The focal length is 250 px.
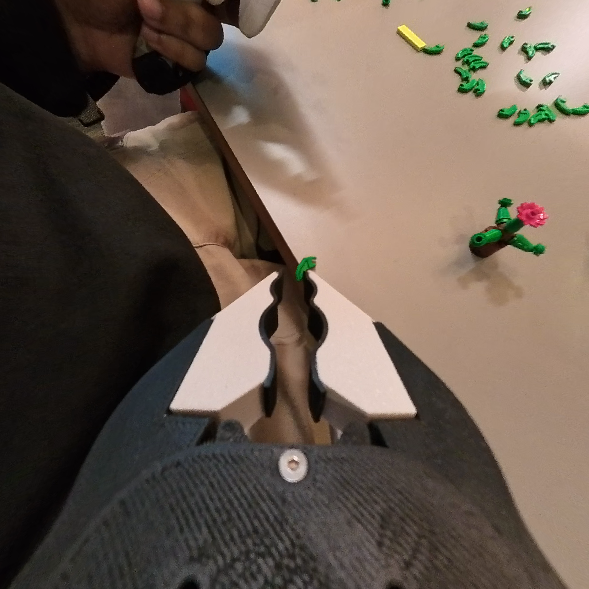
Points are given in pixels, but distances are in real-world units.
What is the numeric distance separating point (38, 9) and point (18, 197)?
0.139 m

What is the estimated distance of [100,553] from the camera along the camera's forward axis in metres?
0.039

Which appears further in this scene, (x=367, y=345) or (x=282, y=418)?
(x=282, y=418)

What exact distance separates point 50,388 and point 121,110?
80.4 centimetres

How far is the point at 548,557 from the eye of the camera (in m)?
0.116

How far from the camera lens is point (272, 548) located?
0.040 metres

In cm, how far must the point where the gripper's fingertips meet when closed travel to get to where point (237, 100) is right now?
15.8

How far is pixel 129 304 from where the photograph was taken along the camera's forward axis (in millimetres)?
115

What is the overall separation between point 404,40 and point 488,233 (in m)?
0.215

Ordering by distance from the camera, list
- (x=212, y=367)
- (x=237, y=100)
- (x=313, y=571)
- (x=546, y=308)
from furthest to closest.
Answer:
1. (x=237, y=100)
2. (x=546, y=308)
3. (x=212, y=367)
4. (x=313, y=571)

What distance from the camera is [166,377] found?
7.2cm

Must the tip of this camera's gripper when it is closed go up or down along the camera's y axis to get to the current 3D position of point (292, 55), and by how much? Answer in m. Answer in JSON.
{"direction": "up", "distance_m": 0.196}

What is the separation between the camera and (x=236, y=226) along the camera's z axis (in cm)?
22.9

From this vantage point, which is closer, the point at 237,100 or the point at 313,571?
the point at 313,571

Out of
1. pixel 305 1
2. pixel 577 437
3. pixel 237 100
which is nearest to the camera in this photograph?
pixel 577 437

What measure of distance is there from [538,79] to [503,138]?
83 mm

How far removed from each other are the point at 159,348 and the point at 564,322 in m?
0.235

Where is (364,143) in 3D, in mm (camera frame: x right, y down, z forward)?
(54, -116, 191)

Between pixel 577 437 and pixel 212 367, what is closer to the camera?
pixel 212 367

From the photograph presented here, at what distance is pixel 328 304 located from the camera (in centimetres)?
10.4

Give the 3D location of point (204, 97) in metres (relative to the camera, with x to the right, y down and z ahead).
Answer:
(-0.073, -0.160, 0.201)

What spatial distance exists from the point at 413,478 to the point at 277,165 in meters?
0.191

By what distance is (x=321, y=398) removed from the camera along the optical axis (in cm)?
7.3

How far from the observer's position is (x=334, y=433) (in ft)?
0.439

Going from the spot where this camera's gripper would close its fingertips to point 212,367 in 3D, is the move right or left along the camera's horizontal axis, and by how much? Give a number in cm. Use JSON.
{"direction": "left", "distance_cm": 2.5}

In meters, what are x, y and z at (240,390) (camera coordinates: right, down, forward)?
(-0.015, 0.027, 0.068)

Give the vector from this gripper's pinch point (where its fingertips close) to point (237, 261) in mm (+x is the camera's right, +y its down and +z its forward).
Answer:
(-48, -13, 54)
